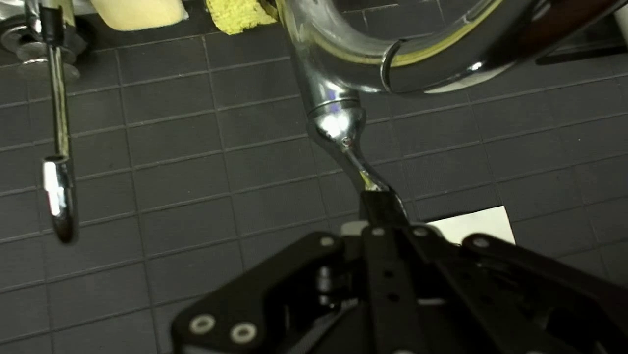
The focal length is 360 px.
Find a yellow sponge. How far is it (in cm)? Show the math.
Location: (238, 15)
Edge pixels: (212, 17), (273, 17)
Span in the image = 273 - 212 = 61 px
Physical span ≈ 6.1 cm
Depth = focal length · physical span / span in the image = 360 · 6.1 / 61 = 36.0 cm
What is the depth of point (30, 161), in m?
0.38
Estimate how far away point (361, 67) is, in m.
0.22
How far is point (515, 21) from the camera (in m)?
0.13
